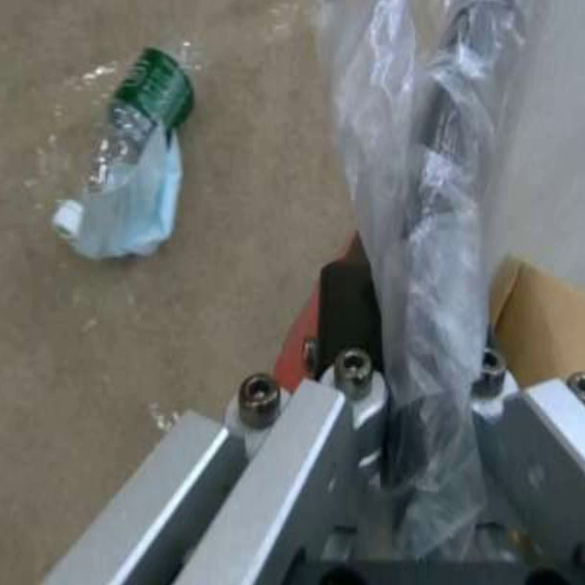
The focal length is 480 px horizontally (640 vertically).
how wide is the crushed bottle at pixel (136,153), more than 100 millimetres? nope
